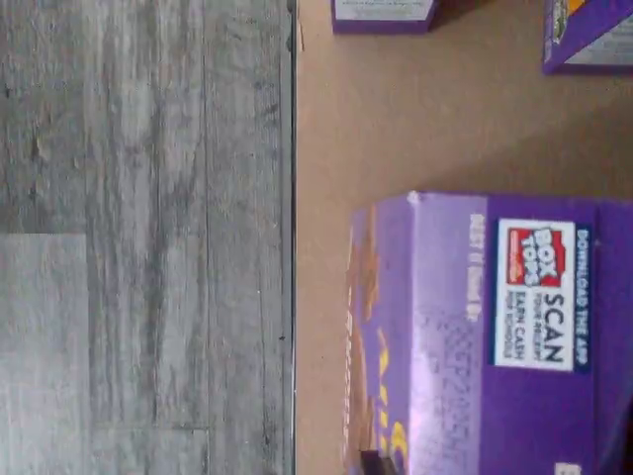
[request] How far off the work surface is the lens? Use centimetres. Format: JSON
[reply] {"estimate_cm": 31}
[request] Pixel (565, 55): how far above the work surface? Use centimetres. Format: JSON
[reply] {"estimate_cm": 3}
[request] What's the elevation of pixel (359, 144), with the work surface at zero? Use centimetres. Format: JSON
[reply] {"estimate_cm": 0}
